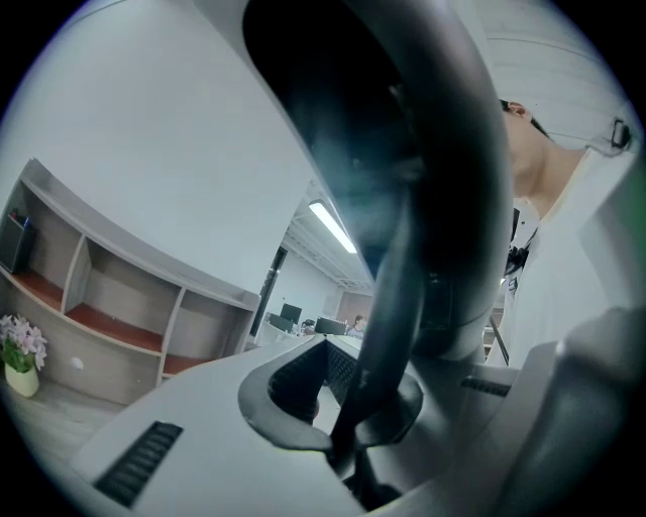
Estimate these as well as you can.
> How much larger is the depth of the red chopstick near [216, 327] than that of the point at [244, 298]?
not in view
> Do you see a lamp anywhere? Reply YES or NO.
YES
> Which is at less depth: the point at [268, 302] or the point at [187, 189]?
the point at [187, 189]
